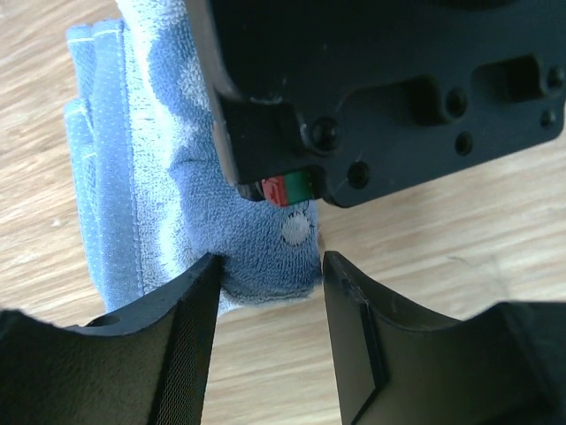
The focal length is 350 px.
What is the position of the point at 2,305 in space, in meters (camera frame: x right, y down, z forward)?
(-0.163, 0.053, 0.199)

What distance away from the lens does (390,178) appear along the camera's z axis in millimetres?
51

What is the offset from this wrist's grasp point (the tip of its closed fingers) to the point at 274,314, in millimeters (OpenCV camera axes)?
(-1, 31, 20)

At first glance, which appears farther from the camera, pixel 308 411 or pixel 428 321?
pixel 308 411

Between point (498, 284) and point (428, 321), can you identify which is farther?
point (498, 284)

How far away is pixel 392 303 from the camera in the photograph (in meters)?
0.087

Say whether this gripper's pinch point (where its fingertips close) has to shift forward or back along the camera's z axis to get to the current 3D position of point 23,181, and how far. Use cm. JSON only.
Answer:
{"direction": "forward", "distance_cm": 3.6}

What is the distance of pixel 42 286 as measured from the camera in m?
0.192

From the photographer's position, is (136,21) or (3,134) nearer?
(136,21)

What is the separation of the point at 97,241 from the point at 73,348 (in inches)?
4.92

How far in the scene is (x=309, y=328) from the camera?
0.167 m

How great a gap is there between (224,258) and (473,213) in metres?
0.106

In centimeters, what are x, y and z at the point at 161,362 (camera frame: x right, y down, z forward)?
(-2.4, 2.9, 6.7)

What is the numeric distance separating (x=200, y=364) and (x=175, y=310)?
2.9 centimetres

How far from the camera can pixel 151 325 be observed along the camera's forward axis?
0.067m

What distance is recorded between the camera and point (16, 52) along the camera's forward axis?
0.177 metres

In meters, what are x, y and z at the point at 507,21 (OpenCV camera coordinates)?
(0.030, -0.025, 0.045)

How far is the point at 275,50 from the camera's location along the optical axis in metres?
0.036

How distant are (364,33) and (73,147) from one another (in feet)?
0.528

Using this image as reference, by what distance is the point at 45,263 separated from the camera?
19.0 cm

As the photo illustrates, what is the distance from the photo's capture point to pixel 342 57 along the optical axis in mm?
39

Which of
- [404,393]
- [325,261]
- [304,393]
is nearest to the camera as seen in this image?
[404,393]

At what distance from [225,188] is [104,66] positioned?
0.079 metres

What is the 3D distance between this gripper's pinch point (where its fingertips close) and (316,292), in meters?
0.030

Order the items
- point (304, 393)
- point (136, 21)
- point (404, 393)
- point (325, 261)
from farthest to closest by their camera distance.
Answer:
point (304, 393), point (325, 261), point (136, 21), point (404, 393)

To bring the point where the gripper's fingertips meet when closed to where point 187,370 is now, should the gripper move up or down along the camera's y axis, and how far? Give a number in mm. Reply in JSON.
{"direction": "down", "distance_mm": 21}
